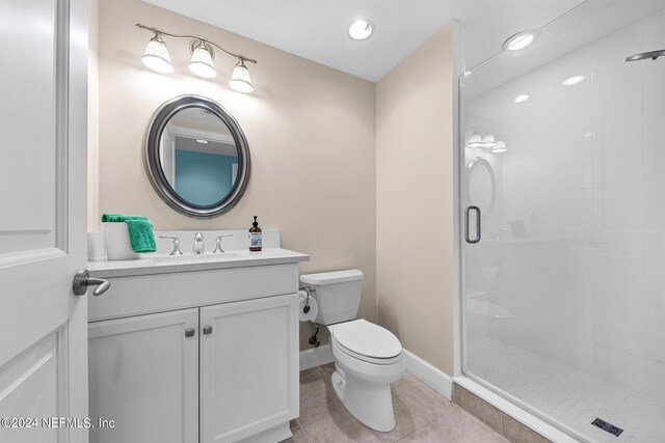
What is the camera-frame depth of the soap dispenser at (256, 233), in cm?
158.0
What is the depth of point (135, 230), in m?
1.210
